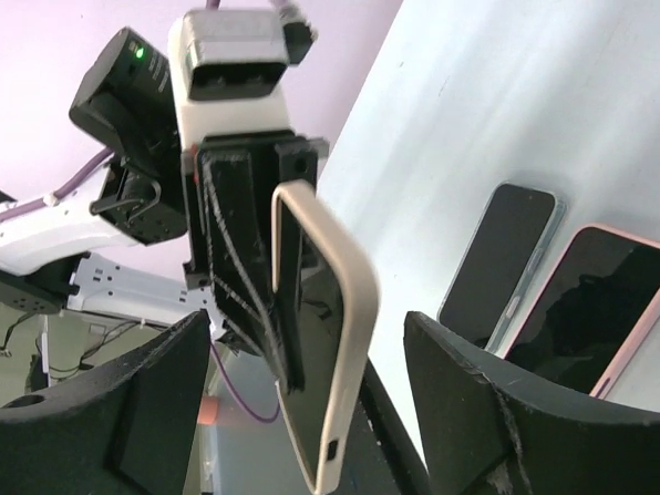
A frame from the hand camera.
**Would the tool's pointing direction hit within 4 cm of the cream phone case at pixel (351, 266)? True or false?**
True.

